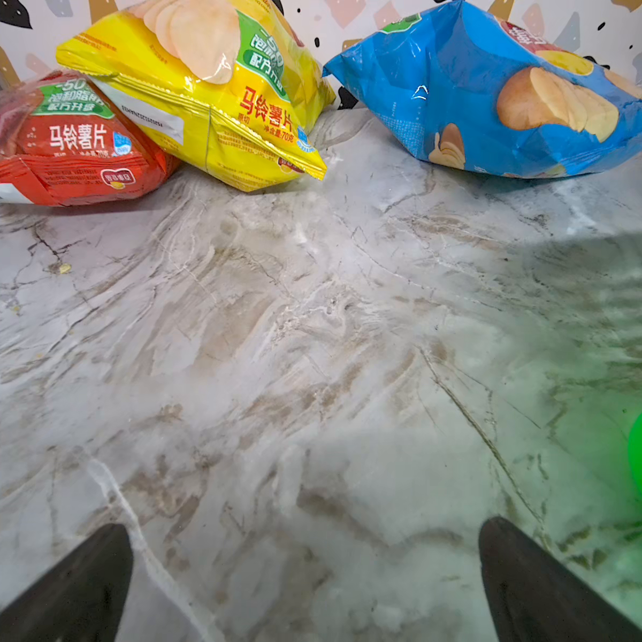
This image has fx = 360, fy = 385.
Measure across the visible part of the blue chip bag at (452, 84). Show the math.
Actual size ≈ 19.7 cm
Opposite edges: (362, 41), (618, 164)
Size in pixels = √((618 - 362)² + (164 - 41)²) = 284 px
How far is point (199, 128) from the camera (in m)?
0.235
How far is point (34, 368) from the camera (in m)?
0.204
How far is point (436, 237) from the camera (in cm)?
24.8
